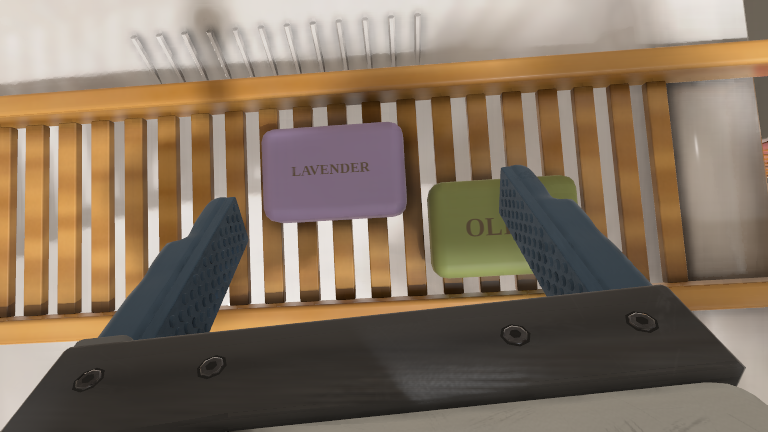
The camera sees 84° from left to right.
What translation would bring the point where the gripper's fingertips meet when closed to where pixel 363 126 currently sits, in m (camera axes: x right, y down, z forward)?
(-0.006, -0.046, 0.075)

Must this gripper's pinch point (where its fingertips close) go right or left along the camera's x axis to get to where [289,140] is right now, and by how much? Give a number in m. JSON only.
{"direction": "left", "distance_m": 0.048}

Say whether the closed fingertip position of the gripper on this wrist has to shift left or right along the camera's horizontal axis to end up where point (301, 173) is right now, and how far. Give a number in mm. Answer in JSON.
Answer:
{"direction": "left", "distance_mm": 41}

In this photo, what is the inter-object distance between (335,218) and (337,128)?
0.166 feet

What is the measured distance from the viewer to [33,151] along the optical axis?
0.896 feet

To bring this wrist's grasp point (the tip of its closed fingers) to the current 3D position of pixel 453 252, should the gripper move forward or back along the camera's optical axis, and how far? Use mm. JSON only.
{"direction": "forward", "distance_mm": 66}

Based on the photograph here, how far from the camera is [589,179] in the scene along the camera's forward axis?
25.6cm

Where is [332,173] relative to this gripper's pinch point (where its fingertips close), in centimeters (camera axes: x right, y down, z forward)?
(-2.3, -1.9, 7.2)

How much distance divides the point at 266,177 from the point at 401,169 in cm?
7.6

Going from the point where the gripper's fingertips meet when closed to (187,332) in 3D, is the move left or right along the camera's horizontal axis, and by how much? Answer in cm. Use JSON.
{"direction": "left", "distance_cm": 4.6}

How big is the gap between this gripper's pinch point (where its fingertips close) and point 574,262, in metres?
0.080

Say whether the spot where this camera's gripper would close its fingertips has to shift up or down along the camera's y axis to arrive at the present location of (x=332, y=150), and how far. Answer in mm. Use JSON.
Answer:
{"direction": "up", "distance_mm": 32}

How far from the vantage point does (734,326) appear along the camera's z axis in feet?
0.831

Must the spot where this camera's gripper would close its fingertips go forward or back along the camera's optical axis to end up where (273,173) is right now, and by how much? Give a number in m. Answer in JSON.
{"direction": "forward", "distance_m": 0.074}

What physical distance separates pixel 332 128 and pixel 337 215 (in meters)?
0.049

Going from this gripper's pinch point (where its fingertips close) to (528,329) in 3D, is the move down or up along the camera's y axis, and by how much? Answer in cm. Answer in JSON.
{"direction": "down", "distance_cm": 2.3}

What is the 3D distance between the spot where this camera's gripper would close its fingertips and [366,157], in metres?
0.077

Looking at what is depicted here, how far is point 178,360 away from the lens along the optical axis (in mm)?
73

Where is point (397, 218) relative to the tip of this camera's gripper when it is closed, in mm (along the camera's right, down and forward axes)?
(24, 8, 431)

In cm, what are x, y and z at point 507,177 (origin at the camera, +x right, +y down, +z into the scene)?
(4.4, -1.4, 15.0)
